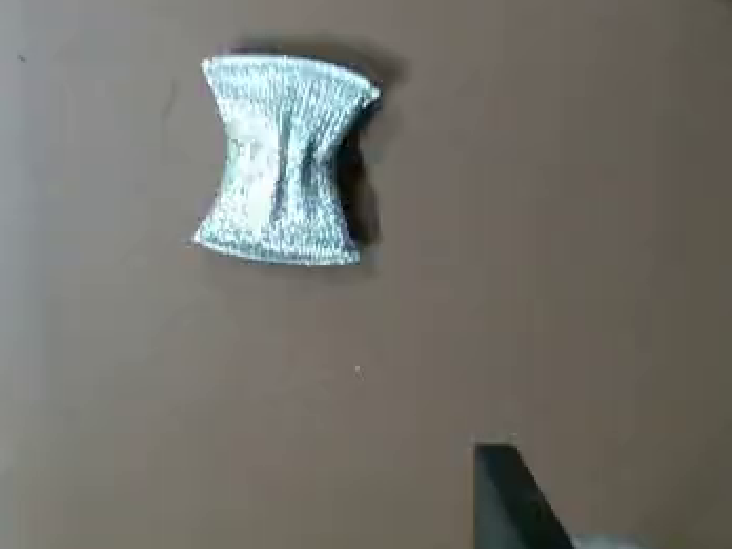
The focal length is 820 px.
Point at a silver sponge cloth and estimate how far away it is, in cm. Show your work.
Pixel: (285, 163)
Edges: (274, 261), (294, 56)
Span in pixels = √((294 - 274)² + (261 - 56)²) = 206 px
Actual span ≈ 11.8 cm
Distance = focal length × actual span / span in pixels = 820 × 11.8 / 206 = 47.0 cm
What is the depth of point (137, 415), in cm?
51.8
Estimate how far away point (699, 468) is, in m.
0.518
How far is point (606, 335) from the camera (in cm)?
49.3
